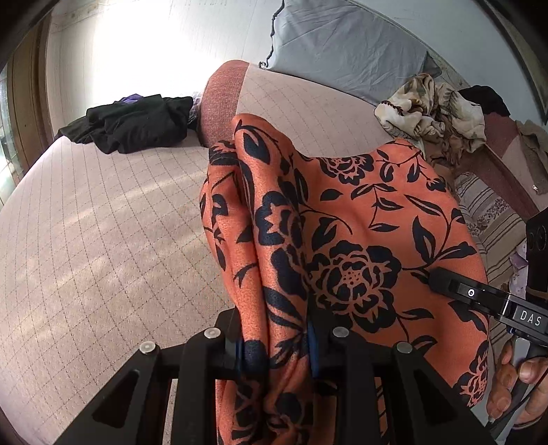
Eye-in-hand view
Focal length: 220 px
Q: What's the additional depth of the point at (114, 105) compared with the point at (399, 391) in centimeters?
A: 33.4
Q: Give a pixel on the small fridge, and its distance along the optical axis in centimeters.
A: not in this picture
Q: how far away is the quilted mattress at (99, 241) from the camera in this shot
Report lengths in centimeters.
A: 25.3
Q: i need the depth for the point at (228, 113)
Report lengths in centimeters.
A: 49.0
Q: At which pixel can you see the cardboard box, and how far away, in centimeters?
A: not in the image
